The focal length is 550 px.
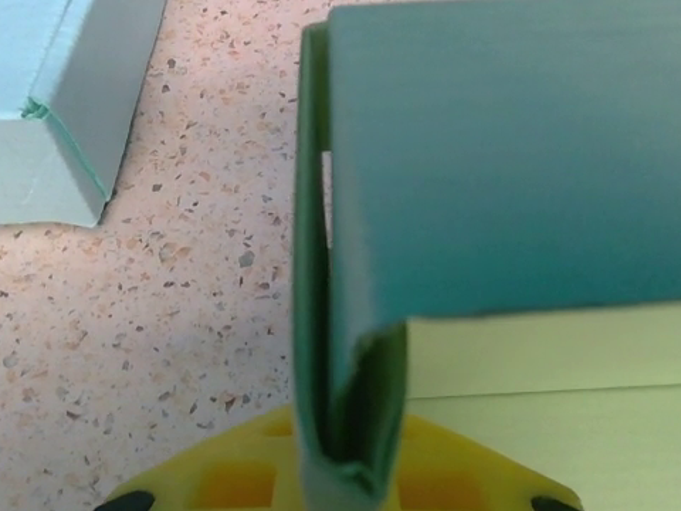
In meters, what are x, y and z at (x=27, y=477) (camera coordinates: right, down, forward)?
(-0.075, 0.053, 0.132)

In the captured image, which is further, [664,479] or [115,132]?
[115,132]

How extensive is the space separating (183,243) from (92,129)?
0.04 m

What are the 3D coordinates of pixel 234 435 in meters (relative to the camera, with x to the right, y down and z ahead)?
(-0.015, 0.025, 0.078)

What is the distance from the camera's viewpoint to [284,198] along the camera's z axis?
0.536 feet

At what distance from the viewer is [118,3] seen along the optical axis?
16.0 cm

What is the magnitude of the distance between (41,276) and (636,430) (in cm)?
15.6

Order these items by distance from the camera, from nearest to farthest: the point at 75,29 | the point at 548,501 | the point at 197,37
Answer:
the point at 548,501, the point at 75,29, the point at 197,37

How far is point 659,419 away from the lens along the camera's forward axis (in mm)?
123

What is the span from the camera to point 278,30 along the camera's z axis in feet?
0.64

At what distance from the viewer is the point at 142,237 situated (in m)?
0.16

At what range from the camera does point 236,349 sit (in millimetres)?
143

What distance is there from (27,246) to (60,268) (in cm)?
1.4

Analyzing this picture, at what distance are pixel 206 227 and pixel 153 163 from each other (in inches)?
1.20

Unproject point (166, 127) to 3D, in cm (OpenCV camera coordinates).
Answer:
(-5.7, -4.2, 17.8)

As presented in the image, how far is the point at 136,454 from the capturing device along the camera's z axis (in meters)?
0.13

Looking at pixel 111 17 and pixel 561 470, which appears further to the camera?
pixel 111 17

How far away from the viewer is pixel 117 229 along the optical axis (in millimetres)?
161

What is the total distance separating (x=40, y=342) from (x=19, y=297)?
0.054 feet

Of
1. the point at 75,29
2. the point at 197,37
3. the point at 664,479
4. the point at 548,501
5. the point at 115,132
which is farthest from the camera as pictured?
the point at 197,37

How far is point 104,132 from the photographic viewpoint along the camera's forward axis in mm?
155

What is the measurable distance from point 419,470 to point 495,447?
0.191 feet

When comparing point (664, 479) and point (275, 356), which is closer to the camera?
point (664, 479)
